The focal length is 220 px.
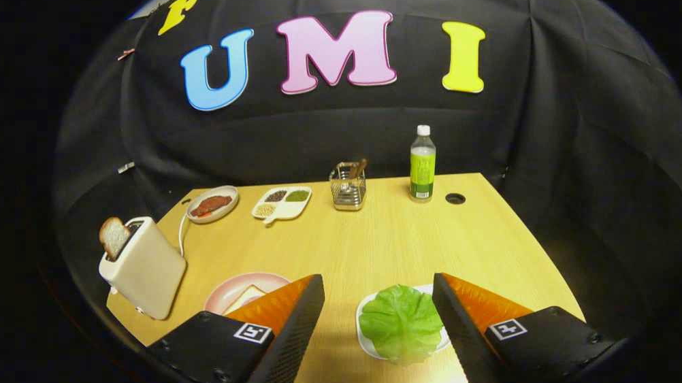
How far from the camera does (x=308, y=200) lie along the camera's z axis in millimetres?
623

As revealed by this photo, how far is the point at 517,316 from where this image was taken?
0.208 feet

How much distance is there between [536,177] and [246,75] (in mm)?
1139

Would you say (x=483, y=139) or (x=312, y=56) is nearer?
(x=312, y=56)

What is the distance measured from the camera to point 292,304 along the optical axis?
0.107 m

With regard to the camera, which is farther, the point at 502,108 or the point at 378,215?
the point at 502,108

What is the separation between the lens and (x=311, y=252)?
17.45 inches

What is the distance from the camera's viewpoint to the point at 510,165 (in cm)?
72.9

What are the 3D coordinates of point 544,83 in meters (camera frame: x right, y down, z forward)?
(0.696, -0.457, 0.445)

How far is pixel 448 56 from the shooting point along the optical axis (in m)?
0.531

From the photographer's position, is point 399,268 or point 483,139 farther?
point 483,139

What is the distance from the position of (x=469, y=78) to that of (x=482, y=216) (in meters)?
0.528

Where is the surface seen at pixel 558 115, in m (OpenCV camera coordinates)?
(0.729, -0.309, 0.444)

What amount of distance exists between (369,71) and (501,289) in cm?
71.8

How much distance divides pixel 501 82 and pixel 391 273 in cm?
79.7

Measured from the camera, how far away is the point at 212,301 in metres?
0.296

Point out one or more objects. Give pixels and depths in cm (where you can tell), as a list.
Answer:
- bread slice (114, 237)
- wire utensil holder (348, 187)
- white tray (371, 349): 22.3 cm
- small meat plate (212, 203): 67.1 cm
- wooden table (388, 235): 45.7 cm
- pink plate (238, 289): 33.9 cm

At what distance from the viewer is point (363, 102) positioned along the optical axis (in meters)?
0.649
